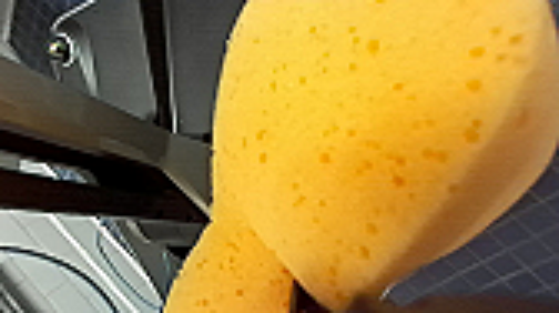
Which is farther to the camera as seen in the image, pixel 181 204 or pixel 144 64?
pixel 144 64

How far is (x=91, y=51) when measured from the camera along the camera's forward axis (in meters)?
0.460

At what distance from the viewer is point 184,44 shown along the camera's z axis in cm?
42.8

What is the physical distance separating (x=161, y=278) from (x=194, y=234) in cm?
20.3

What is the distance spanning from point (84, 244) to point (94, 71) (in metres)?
0.770

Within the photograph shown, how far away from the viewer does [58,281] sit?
924mm

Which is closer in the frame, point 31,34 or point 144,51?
point 144,51

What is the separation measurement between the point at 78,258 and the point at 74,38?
0.797m

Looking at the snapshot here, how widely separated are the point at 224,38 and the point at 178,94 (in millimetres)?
114

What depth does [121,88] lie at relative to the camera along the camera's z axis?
44.9 centimetres

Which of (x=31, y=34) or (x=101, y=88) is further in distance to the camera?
(x=31, y=34)

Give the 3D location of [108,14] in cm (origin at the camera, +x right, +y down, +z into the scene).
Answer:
(-24.4, -21.5, 43.1)

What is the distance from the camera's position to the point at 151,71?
421 mm

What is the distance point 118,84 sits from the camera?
45.1cm

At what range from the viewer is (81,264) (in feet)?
3.151

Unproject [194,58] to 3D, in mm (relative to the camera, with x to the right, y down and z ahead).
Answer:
(-112, -147, 422)

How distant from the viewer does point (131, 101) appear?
1.458 ft
